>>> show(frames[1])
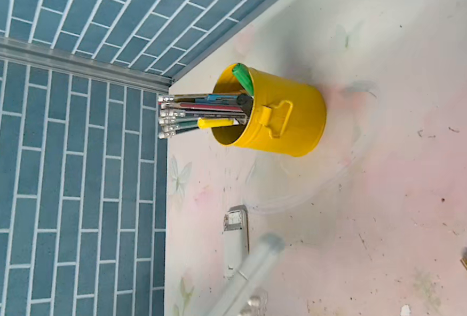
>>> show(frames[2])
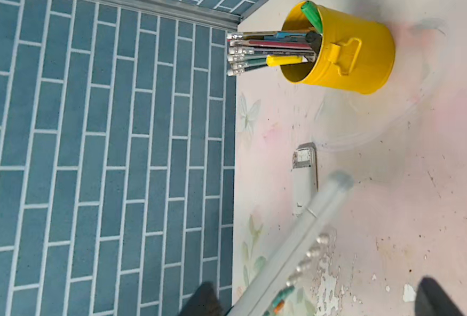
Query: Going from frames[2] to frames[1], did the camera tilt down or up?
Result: up
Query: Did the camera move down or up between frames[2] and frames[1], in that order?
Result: up
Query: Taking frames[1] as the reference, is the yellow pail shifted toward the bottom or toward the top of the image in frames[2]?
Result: toward the top
